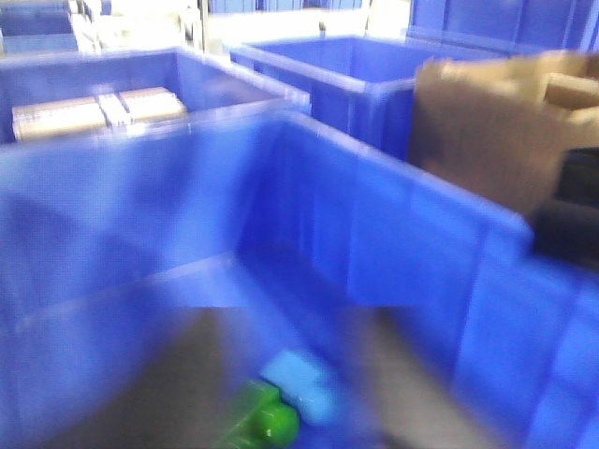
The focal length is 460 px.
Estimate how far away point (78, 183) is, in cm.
41.7
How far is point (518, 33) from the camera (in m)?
0.914
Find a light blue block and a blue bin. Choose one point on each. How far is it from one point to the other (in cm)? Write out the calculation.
Light blue block: pixel (304, 387), depth ≈ 34.6 cm
Blue bin: pixel (393, 243), depth ≈ 39.3 cm
Difference across the image ≈ 12.9 cm
Depth difference = 39.3 - 34.6 = 4.7 cm
Straight-line distance = sqrt(difference across the image^2 + depth difference^2) = sqrt(12.9^2 + 4.7^2) = 13.7 cm
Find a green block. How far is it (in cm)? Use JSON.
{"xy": [267, 422], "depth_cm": 32.5}
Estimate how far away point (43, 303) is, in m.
0.444
